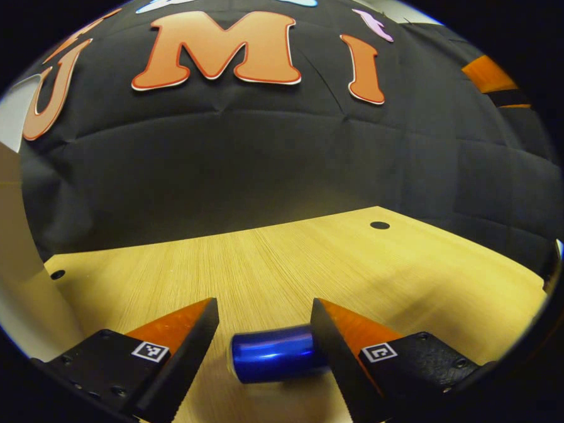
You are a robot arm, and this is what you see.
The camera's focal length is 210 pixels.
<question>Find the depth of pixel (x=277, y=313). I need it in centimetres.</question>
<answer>23</answer>
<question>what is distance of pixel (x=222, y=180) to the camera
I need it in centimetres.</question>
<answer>40</answer>
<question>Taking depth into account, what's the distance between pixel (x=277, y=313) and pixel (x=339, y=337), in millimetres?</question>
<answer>160</answer>
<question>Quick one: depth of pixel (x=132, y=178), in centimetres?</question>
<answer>32</answer>
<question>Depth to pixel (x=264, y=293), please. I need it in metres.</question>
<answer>0.27</answer>
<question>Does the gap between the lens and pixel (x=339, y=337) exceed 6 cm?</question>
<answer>Yes.</answer>
